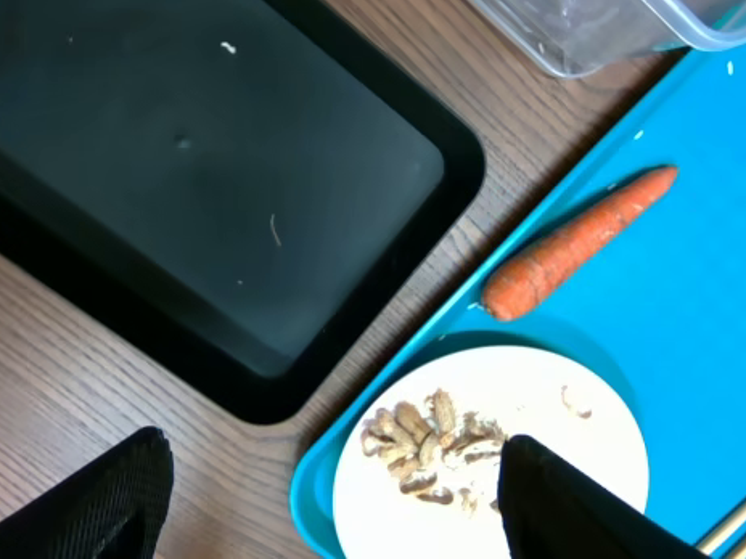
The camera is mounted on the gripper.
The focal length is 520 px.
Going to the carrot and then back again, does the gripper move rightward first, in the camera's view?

Yes.

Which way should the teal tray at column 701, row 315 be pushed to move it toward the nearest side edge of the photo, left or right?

Right.

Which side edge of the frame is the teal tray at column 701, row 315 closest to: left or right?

Right.

